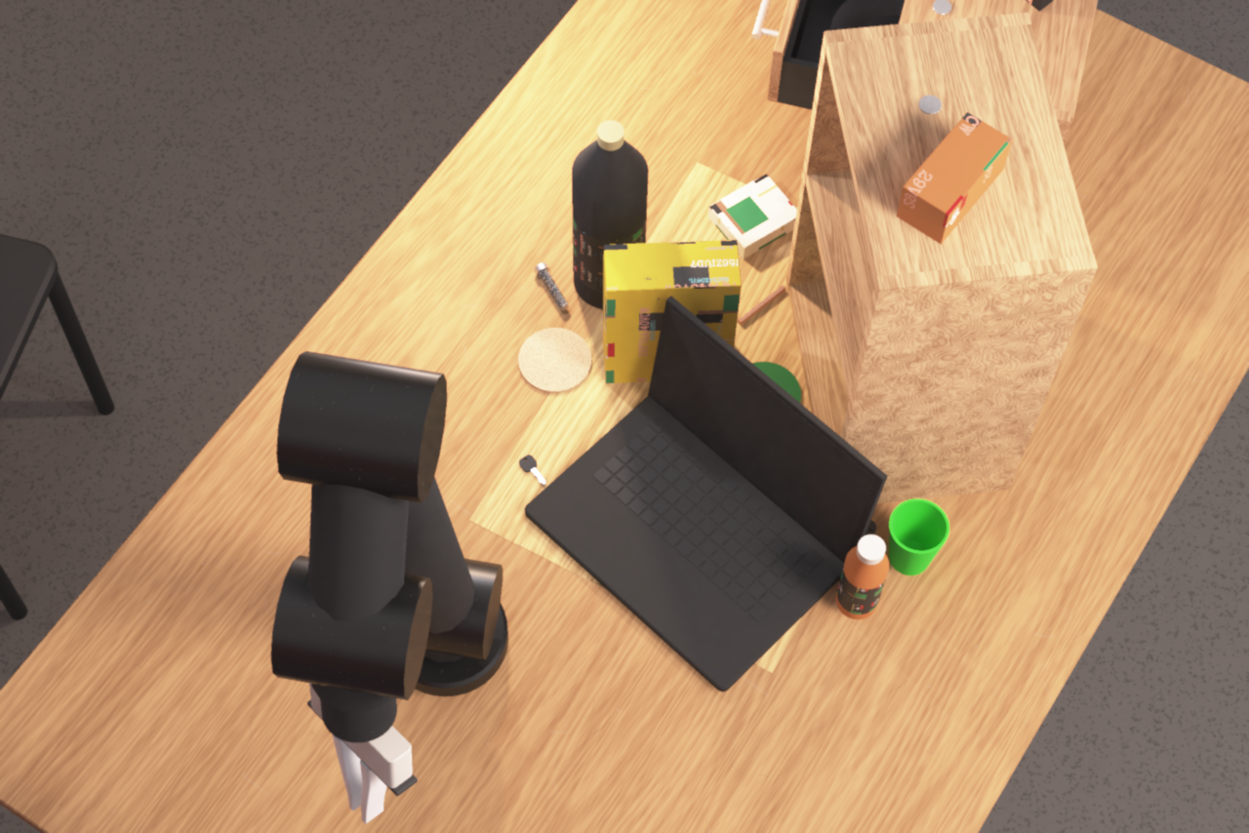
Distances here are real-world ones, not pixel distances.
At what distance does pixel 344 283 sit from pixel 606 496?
43.9 cm

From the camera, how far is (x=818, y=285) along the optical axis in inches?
102.17

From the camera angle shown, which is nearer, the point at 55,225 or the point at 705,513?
the point at 705,513

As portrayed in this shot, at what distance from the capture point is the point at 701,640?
2.376 metres

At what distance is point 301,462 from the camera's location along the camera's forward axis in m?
1.658

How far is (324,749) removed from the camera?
2323mm

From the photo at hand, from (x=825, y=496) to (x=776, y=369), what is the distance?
0.795 ft

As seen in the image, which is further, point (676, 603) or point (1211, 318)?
point (1211, 318)

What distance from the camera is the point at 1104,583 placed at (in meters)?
2.429

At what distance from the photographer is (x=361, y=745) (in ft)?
6.197

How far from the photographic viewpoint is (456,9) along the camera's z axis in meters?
3.921

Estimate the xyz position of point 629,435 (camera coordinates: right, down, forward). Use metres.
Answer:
(0.006, 0.023, 2.497)

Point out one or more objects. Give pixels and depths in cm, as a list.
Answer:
- laptop (712, 504): 245.5 cm

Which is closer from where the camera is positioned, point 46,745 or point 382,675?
point 382,675

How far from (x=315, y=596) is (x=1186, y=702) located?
1.947m

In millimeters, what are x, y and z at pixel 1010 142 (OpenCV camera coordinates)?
(376, -267, 2059)

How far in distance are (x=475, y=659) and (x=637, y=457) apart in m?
0.320

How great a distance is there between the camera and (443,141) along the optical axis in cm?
378.0
